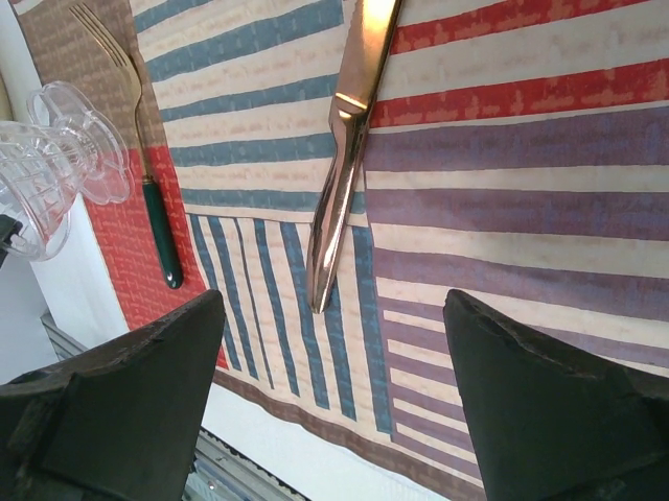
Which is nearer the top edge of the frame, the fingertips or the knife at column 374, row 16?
the knife at column 374, row 16
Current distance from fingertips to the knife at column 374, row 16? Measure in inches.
4.1
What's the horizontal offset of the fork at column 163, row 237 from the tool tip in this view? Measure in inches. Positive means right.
-4.9
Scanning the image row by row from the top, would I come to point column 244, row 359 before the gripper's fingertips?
no
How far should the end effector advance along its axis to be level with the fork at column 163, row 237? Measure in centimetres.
11.4
